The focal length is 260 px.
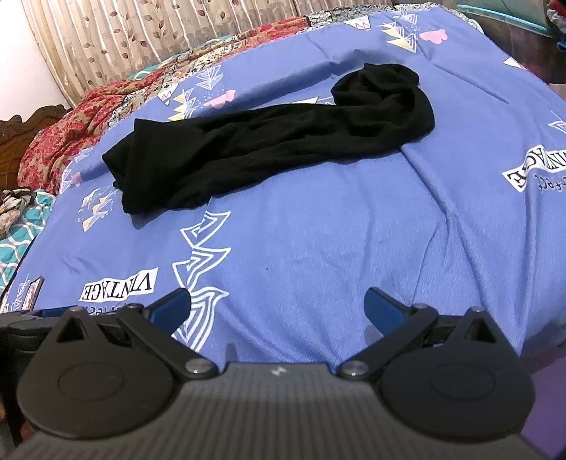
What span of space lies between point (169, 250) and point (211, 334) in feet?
0.488

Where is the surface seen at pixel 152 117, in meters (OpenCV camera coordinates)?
(-0.359, -0.311, 0.649)

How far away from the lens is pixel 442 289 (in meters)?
0.158

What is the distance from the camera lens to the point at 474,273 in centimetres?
15.4

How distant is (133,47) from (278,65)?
1.135 meters

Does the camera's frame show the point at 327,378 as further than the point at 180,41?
No

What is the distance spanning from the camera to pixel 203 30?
1.074 metres

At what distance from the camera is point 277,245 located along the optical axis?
0.253 m

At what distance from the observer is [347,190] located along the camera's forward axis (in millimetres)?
271

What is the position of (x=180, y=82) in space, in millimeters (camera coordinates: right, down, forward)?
(-286, -421, 656)

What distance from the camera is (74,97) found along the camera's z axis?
3.854ft

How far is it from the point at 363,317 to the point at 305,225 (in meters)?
0.113

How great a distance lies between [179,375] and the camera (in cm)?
5.4

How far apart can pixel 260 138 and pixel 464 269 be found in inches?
12.96

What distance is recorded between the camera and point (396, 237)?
20.7 cm

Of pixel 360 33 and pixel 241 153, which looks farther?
pixel 360 33

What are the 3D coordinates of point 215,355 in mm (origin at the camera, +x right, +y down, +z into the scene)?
(-49, 105, 190)

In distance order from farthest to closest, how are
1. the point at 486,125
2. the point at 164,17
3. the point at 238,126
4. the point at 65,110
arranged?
1. the point at 65,110
2. the point at 164,17
3. the point at 238,126
4. the point at 486,125

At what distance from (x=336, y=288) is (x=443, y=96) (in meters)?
0.400

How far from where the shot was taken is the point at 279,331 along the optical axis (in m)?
0.189

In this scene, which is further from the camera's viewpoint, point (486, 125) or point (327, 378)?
point (486, 125)

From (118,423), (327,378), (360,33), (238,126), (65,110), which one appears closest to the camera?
(118,423)

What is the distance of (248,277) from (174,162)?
0.732ft
